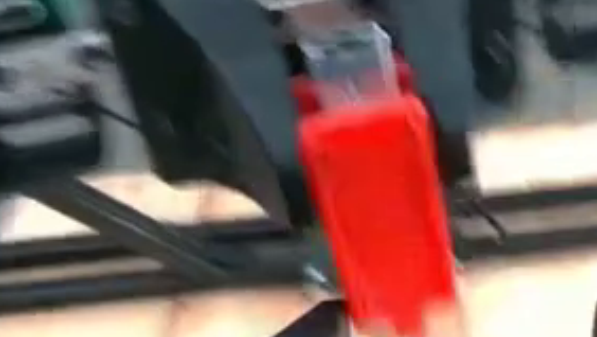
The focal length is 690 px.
[INFO] the surface at <403, 227> distance to camera: 90mm.
[INFO] the surface at <483, 168> depth (from camera): 632mm.
[INFO] which farther the surface at <498, 140> or the surface at <322, 265>: The surface at <498, 140>.
